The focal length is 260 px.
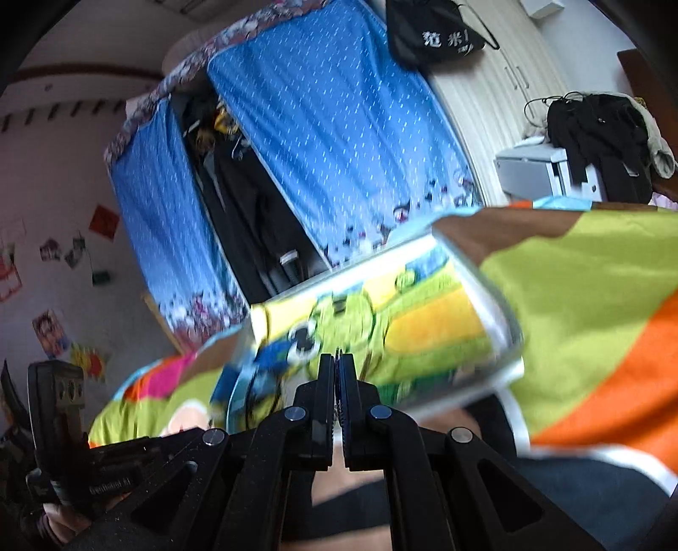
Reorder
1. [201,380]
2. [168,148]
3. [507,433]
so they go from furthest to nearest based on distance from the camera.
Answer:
[168,148] > [201,380] > [507,433]

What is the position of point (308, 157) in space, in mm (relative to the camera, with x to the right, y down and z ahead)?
(-97, -502, 853)

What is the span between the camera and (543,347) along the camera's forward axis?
0.18 m

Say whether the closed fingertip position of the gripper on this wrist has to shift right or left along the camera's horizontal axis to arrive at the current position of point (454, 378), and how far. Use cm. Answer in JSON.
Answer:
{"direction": "right", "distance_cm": 9.4}

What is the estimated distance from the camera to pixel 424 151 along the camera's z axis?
0.72m

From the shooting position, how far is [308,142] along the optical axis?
2.715 feet

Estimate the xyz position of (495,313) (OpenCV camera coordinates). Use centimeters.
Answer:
(16.1, 1.9, 22.5)

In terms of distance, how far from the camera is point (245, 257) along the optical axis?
1.06 meters

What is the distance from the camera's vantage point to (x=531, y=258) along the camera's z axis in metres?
0.25

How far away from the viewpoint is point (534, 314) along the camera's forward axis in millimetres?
201

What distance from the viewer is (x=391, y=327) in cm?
30.6

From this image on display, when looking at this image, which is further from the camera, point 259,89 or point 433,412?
point 259,89

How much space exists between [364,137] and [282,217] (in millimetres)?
457

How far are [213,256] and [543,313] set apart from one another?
1.14m

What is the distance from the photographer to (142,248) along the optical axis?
1130 millimetres

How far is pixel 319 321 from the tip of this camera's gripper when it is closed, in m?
0.26

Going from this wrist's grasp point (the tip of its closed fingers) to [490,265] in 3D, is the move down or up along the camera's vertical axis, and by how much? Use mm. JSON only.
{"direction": "up", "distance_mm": 74}

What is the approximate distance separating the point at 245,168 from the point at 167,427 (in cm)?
96.4

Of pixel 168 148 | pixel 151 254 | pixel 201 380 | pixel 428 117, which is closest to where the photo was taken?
pixel 201 380

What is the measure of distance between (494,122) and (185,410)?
1.23 metres

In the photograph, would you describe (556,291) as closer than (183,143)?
Yes

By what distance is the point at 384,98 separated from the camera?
670 mm

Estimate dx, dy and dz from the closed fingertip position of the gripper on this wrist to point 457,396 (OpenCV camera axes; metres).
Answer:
(0.109, 0.055, 0.076)

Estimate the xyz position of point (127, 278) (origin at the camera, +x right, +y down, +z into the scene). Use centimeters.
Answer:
(-180.1, -14.3, 173.0)

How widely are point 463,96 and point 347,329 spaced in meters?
0.94

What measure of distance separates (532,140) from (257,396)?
1.05 meters
